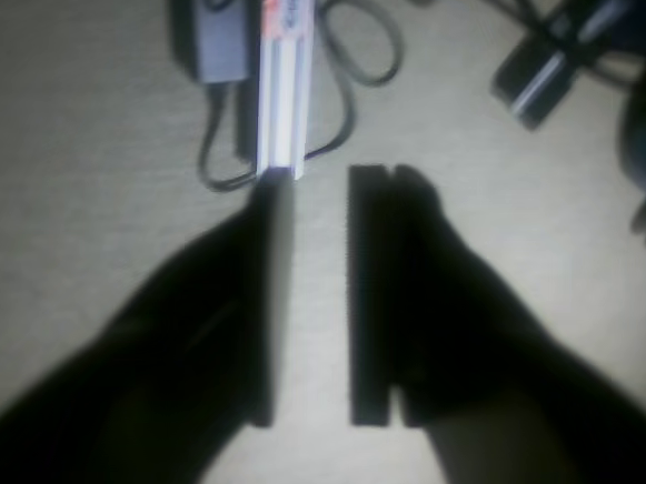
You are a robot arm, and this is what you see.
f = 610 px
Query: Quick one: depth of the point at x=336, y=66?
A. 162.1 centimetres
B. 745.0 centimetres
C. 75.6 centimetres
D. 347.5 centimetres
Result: C.
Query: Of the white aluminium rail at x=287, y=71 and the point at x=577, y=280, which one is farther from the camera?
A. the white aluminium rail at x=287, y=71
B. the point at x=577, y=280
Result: B.
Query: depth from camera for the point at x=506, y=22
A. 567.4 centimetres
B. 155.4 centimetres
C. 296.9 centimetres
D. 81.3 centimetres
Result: D.
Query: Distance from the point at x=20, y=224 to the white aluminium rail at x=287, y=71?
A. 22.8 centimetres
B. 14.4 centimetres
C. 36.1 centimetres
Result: C.
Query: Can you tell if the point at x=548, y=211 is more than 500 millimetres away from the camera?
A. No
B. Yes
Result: B.
